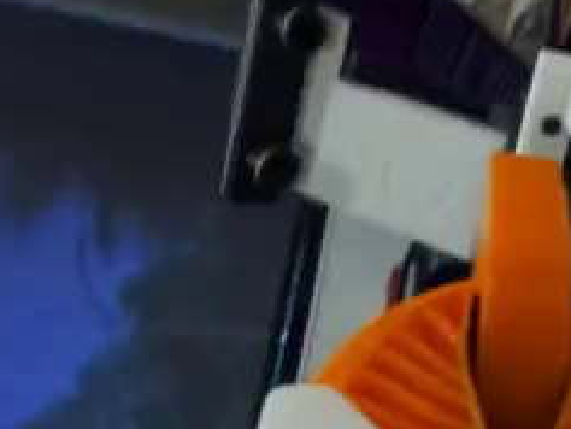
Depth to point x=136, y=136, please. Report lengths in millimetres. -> About 3255 mm from the camera.
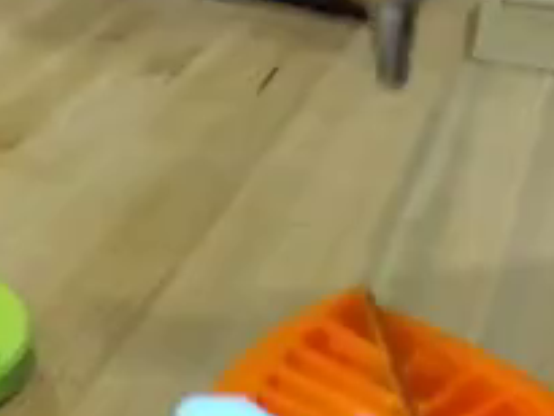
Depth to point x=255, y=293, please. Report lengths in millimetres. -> About 485 mm from the camera.
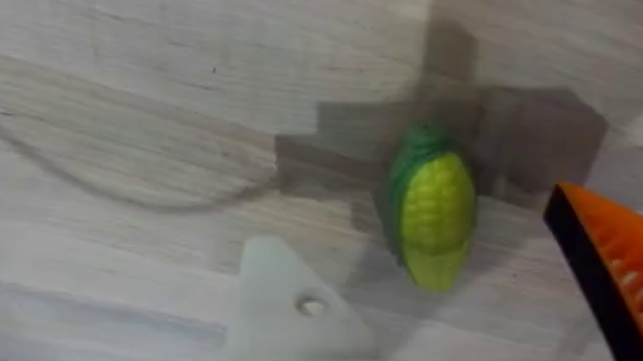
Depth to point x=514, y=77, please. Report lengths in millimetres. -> About 179 mm from the camera.
